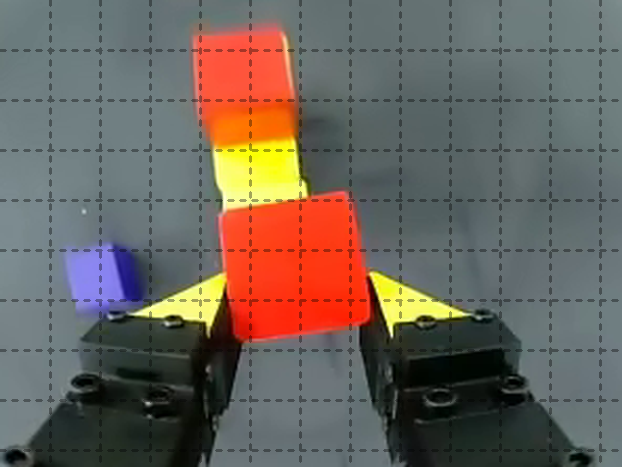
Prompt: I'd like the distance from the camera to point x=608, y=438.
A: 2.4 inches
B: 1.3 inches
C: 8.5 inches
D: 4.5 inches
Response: C

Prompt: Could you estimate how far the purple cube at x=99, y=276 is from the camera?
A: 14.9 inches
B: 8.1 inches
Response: B

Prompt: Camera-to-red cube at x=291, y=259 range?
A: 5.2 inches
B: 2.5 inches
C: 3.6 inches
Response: C

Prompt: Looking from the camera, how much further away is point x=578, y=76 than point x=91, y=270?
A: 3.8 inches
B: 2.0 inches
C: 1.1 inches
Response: B

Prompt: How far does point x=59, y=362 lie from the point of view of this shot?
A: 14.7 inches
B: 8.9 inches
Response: B

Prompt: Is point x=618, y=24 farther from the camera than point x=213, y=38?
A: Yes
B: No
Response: A

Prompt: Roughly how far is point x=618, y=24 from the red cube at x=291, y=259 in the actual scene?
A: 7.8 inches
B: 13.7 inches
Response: B

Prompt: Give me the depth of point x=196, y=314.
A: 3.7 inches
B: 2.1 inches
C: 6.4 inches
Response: A

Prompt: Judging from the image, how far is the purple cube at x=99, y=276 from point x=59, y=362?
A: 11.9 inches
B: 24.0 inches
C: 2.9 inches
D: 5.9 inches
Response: C

